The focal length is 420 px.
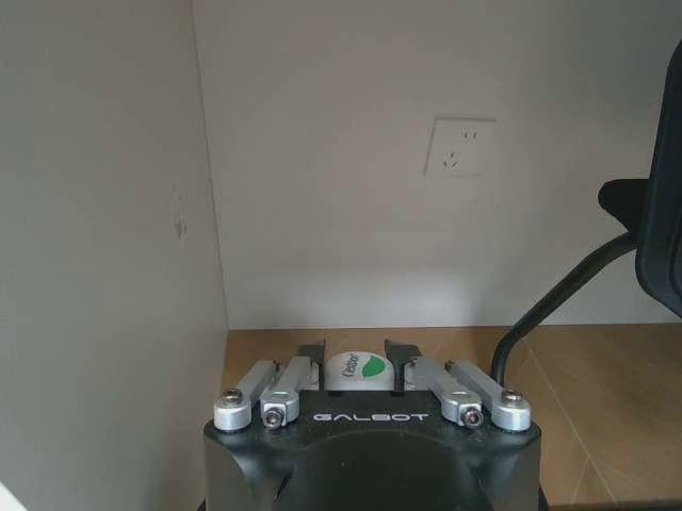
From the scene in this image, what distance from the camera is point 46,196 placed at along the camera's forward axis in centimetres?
18.9

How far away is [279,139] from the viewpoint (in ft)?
1.94

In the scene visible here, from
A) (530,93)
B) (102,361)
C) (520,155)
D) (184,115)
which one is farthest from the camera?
(520,155)

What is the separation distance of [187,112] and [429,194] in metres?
0.38

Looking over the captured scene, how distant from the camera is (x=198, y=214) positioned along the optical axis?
521 millimetres

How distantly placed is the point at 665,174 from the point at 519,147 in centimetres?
28.1

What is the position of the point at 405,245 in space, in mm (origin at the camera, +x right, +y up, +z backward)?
(118, 22, -719)

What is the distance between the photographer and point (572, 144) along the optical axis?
0.63 metres

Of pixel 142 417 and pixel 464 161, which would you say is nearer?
pixel 142 417

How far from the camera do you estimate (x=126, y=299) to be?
0.28 meters

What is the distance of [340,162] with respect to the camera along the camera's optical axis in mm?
620

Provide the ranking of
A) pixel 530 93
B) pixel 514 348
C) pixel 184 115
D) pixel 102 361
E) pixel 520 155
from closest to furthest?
pixel 102 361
pixel 184 115
pixel 530 93
pixel 520 155
pixel 514 348

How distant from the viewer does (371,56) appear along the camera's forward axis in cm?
53.7

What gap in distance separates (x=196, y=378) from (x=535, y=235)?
595 millimetres

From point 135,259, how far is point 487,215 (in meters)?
0.56

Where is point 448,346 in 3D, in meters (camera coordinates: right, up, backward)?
(0.213, -0.169, -0.800)

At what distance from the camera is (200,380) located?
0.53m

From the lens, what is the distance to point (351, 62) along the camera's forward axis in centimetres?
53.9

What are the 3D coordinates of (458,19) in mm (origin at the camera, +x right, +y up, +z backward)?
(153, 299, -520)

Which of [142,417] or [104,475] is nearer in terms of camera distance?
[104,475]

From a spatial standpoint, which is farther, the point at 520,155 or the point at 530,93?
the point at 520,155

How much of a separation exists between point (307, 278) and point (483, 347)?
366 millimetres

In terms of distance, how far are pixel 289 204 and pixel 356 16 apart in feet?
0.91
